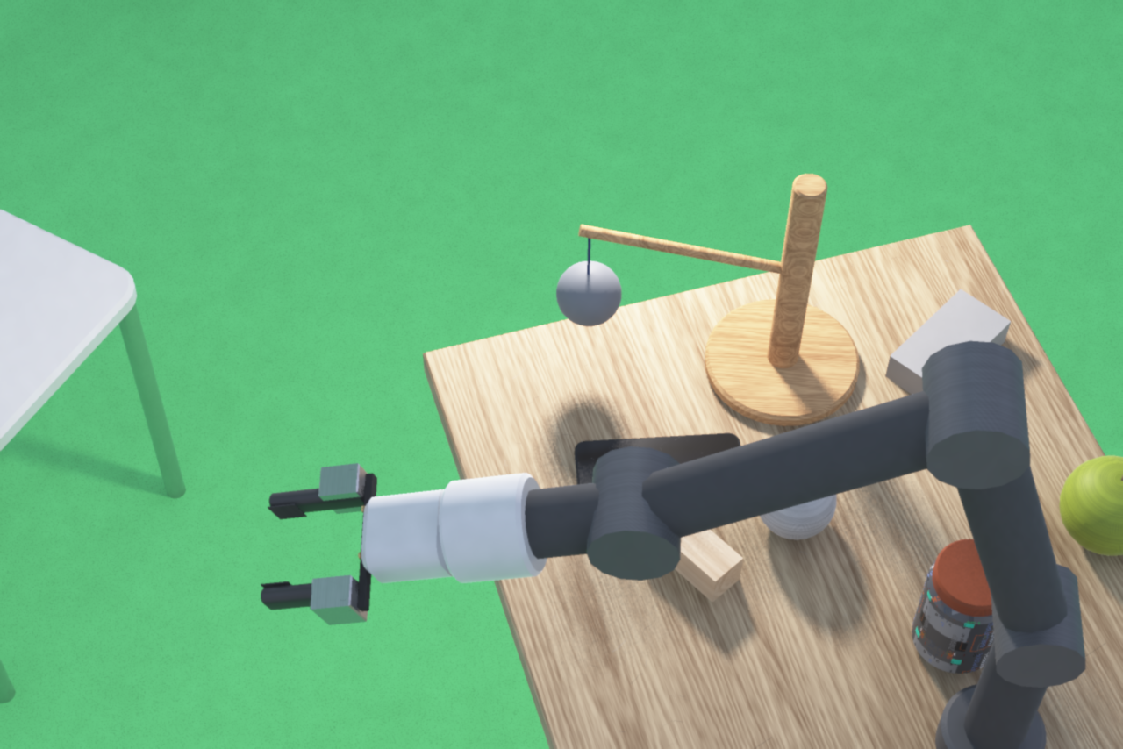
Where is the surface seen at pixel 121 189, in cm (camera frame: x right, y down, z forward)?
(-72.1, -30.3, 311.1)

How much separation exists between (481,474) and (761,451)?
0.48 m

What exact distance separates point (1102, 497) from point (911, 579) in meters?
0.17

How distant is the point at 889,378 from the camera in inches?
66.96

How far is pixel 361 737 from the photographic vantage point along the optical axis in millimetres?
2517

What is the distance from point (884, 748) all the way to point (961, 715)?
6.6cm

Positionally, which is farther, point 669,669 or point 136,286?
point 136,286

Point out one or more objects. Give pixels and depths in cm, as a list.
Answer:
- jar (954,611): 145.5 cm

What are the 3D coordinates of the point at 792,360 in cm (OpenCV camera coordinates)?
(20.5, -1.3, 168.3)

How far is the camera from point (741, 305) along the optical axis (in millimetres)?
1752

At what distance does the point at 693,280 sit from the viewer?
300.3cm

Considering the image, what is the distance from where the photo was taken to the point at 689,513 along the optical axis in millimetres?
1218

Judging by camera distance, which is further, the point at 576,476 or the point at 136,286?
the point at 136,286

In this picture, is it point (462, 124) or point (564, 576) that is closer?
point (564, 576)

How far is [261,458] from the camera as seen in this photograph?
109.80 inches

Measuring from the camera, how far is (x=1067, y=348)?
2.92 metres

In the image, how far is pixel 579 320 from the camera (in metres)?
1.63

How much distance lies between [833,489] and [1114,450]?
5.761 ft
